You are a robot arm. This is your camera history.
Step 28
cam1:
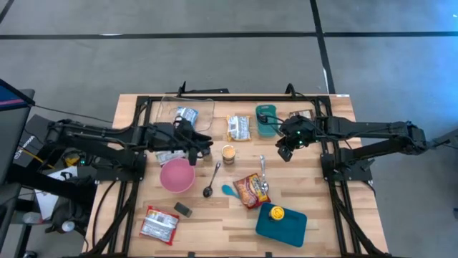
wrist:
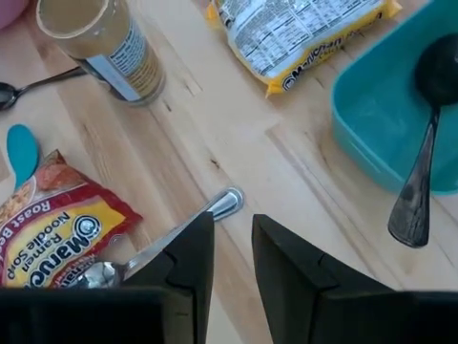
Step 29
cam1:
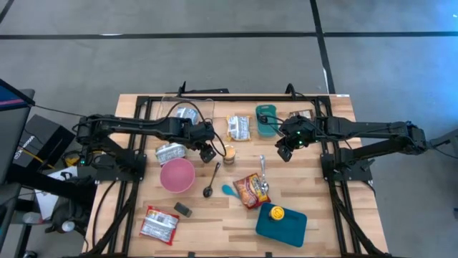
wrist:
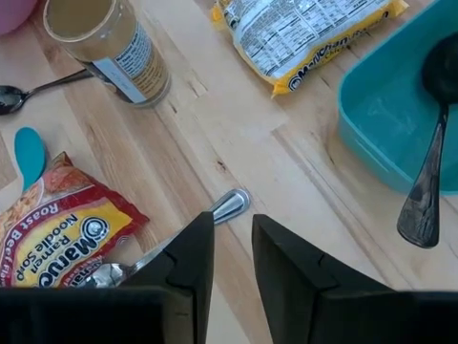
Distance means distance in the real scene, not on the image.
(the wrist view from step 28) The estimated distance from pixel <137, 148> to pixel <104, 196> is 2.2 inches.
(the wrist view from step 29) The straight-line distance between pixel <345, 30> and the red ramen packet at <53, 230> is 11.3 inches.
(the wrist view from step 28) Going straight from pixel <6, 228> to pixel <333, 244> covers 10.4 inches.
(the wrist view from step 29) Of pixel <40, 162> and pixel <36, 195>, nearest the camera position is pixel <36, 195>.
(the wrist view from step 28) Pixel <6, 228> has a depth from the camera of 9.5 inches.
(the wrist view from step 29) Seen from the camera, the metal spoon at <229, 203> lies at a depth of 10.5 inches.
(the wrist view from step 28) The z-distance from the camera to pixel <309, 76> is 11.2 inches.
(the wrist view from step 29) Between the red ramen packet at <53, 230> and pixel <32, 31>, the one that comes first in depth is the red ramen packet at <53, 230>.
